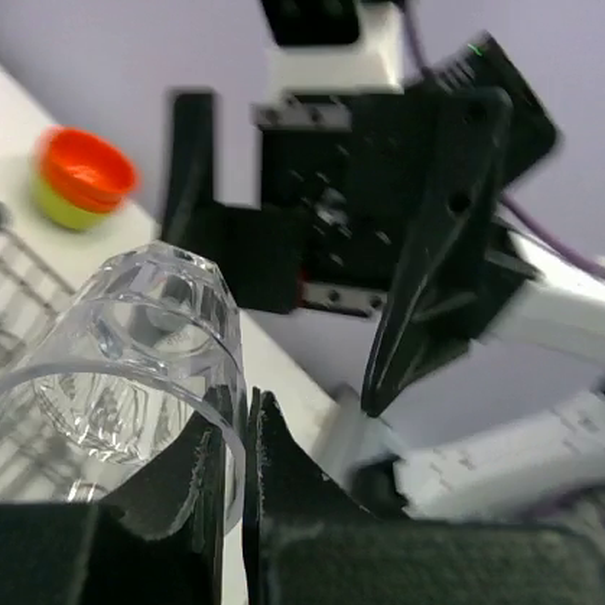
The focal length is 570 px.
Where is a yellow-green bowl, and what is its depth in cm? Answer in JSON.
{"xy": [55, 208], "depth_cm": 63.7}
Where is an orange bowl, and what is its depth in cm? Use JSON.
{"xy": [75, 158], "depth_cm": 67.1}
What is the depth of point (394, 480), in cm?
53.3
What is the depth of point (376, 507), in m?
0.08
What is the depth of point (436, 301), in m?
0.20
